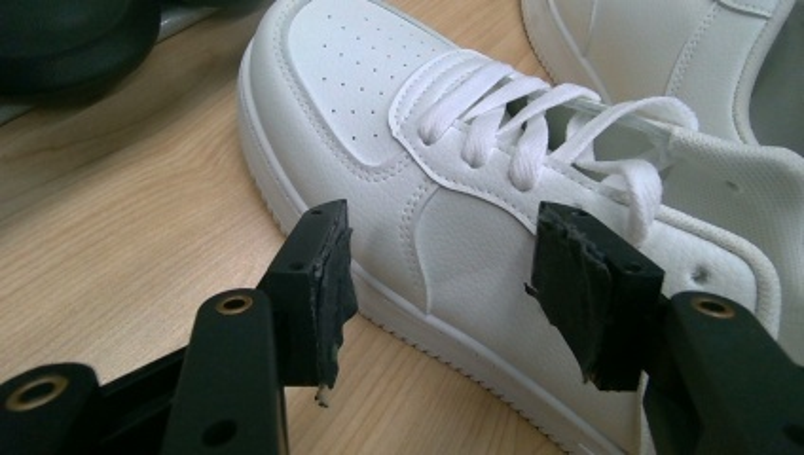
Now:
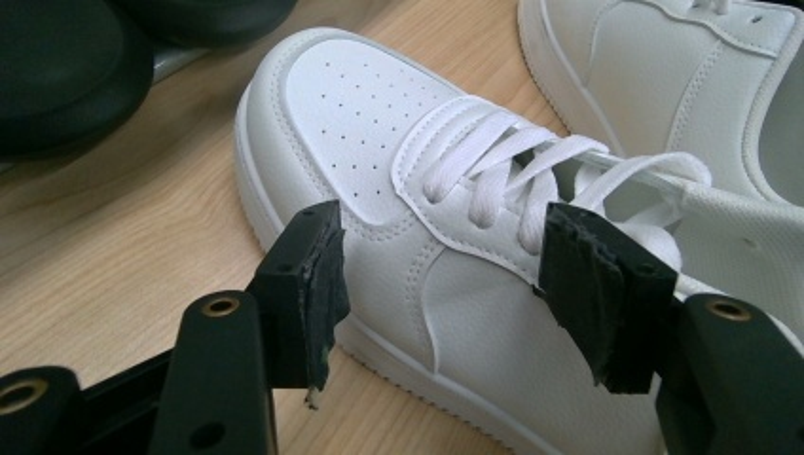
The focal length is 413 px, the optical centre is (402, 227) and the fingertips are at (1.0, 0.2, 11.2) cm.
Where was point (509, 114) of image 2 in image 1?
[503, 65]
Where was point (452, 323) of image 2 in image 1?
[444, 261]
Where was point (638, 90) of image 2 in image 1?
[636, 58]
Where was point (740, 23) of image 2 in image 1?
out of view
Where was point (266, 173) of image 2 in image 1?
[267, 119]
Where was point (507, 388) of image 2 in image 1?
[500, 331]
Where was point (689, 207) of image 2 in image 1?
[675, 151]
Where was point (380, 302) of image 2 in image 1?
[374, 242]
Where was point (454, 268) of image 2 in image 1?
[447, 206]
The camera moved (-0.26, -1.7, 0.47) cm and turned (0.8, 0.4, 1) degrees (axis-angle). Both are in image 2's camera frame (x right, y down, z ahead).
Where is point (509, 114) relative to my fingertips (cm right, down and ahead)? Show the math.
In image 1: (503, 65)
Lens distortion: small
Corrected for the turn = (503, 65) rotated by (-0.8, -0.4, -1) degrees = (497, 70)
Parallax in y = 70 - 114 = -44 px
Pixels from centre = 70 - 227 = -157 px
Depth = (focal length * move down - pixels from centre * move ahead) / parallax = (413 * (-1.7) - (-157) * 0.47) / (-44) = (-702.1 - (-73.79)) / (-44) = -628.31 / (-44) = 14.3 cm
Right of the camera = (x - centre x) * depth / focal length = (509 - 402) * 14.3 / 413 = 3.7 cm
Down from the camera = (y - centre y) * depth / focal length = (114 - 227) * 14.3 / 413 = -3.9 cm
From the fingertips = (right, down, depth) - fingertips = (3.7, -3.9, 14.3) - (1.0, 0.2, 11.2) = (2.7, -4.1, 3.1) cm
Would the fingertips close on that exact spot? no
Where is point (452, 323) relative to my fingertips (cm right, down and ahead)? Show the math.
In image 1: (444, 261)
Lens distortion: small
Corrected for the turn = (444, 261) rotated by (-0.8, -0.4, -1) degrees = (442, 266)
Parallax in y = 266 - 323 = -57 px
Pixels from centre = 266 - 227 = 39 px
Depth = (focal length * move down - pixels from centre * move ahead) / parallax = (413 * (-1.7) - 39 * 0.47) / (-57) = (-702.1 - 18.33) / (-57) = -720.43 / (-57) = 12.6 cm
Right of the camera = (x - centre x) * depth / focal length = (452 - 402) * 12.6 / 413 = 1.5 cm
Down from the camera = (y - centre y) * depth / focal length = (323 - 227) * 12.6 / 413 = 2.9 cm
From the fingertips = (right, down, depth) - fingertips = (1.5, 2.9, 12.6) - (1.0, 0.2, 11.2) = (0.5, 2.7, 1.4) cm
Would the fingertips close on that exact spot? no
